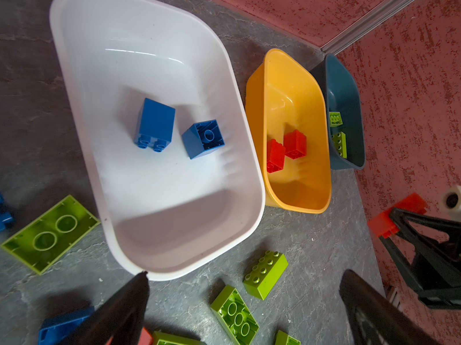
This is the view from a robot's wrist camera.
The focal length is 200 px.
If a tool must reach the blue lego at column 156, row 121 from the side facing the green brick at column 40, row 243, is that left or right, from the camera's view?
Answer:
Left
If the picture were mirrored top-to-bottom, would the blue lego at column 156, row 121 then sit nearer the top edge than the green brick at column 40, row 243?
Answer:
No
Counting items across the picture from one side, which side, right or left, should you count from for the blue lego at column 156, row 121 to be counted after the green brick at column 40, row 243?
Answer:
Left
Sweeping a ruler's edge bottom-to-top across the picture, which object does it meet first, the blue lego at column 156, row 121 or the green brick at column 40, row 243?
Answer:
The green brick
